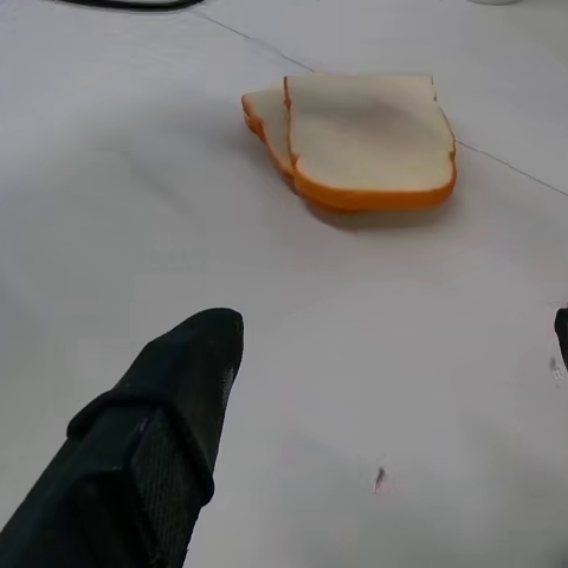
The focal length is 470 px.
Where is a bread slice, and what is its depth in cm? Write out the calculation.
Position in the image: (372, 141)
Opposite edges: (289, 143), (454, 139)
Apparent size = √((454 − 289)² + (143 − 139)²) = 165 px
Actual size ≈ 11.4 cm
Depth = focal length × actual size ÷ apparent size = 470 × 11.4 ÷ 165 = 32.5 cm
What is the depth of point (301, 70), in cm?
42.6
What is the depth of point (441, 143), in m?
0.318
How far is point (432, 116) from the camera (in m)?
0.338
